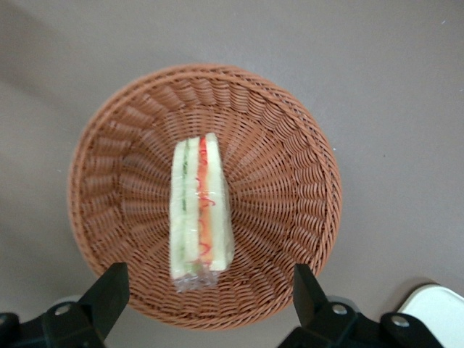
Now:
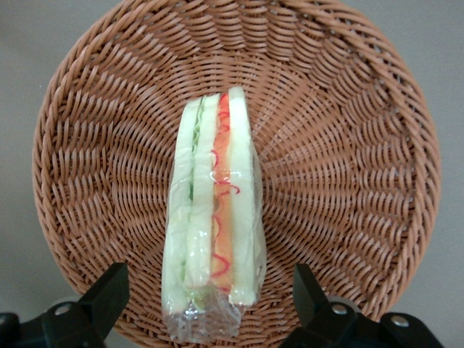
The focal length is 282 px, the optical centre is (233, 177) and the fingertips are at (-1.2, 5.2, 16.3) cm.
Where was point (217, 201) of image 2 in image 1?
[201, 211]
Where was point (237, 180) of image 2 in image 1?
[213, 197]
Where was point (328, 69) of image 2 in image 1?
[271, 119]
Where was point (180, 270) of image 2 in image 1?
[181, 253]
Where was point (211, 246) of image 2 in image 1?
[198, 237]
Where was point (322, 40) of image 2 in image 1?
[265, 103]
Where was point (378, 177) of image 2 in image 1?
[308, 190]
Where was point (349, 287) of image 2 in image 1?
[292, 265]
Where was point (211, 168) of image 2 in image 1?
[196, 190]
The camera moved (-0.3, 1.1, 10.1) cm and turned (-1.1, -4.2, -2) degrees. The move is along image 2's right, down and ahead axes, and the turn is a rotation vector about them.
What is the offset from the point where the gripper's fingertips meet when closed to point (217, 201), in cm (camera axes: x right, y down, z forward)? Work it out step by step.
Same point in image 1: (201, 211)
Lens distortion: small
With the camera's turn undone = (201, 211) rotated by (1.1, 4.2, 2) degrees = (221, 205)
Disparity in x = 221 - 217 = 4 px, too small to triangulate
Estimated depth ≈ 15.6 cm
Right of the camera = (x - centre x) · depth / focal length = (217 - 233) · 15.6 / 282 = -0.9 cm
Down from the camera = (y - centre y) · depth / focal length = (201 - 177) · 15.6 / 282 = 1.3 cm
Offset = (right, down, depth) - fingertips = (-0.9, 1.3, 15.6) - (-1.2, 5.2, 16.3) = (0.3, -3.9, -0.7) cm
Between the fingers? no
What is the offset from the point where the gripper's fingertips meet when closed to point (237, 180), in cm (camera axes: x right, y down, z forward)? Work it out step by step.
Same point in image 1: (213, 197)
Lens distortion: small
With the camera's turn undone = (213, 197) rotated by (1.1, 4.2, 2) degrees = (233, 191)
Disparity in y = 191 - 180 = 11 px
Pixels from centre = 191 - 177 = 14 px
Depth = (focal length · move down - pixels from centre · move ahead) / disparity = (282 · 1.1 - 14 · 10.1) / 11 = (310.2 - 141.4) / 11 = 168.8 / 11 = 15.3 cm
Right of the camera = (x - centre x) · depth / focal length = (237 - 233) · 15.3 / 282 = 0.2 cm
Down from the camera = (y - centre y) · depth / focal length = (180 - 177) · 15.3 / 282 = 0.2 cm
Offset = (right, down, depth) - fingertips = (0.2, 0.2, 15.3) - (-1.2, 5.2, 16.3) = (1.4, -5.0, -1.0) cm
Between the fingers? no
